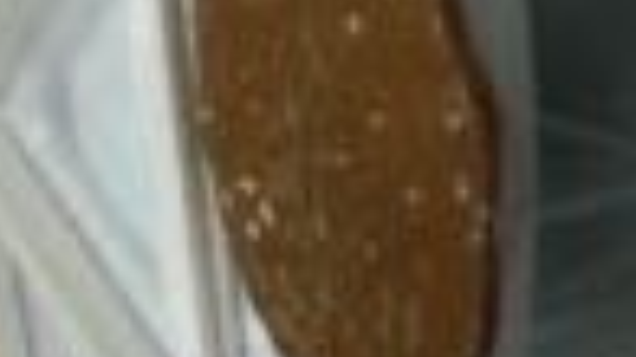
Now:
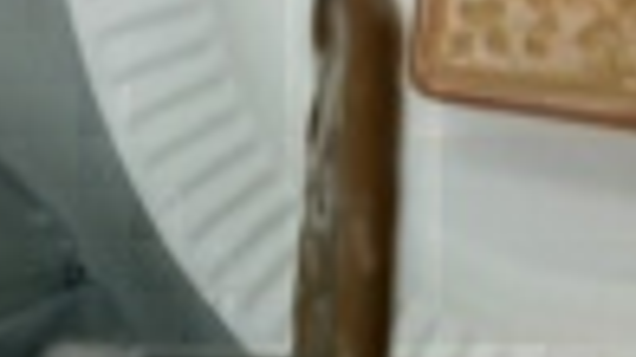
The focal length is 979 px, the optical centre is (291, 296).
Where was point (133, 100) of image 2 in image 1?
out of view
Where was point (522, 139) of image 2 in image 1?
out of view
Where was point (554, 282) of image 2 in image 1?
out of view
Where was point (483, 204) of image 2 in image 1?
out of view
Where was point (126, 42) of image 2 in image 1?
out of view
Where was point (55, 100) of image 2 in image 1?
out of view
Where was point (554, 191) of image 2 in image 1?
out of view
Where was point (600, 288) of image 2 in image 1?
out of view
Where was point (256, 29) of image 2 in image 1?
out of view
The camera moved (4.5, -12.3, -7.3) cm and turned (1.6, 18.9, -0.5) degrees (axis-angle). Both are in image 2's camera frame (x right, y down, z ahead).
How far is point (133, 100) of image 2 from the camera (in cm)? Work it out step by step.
Match in image 1: out of view, so can't triangulate
Estimated depth ≈ 20.4 cm
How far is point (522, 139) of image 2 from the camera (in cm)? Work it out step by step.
Match in image 1: out of view, so can't triangulate
Estimated depth ≈ 17.3 cm
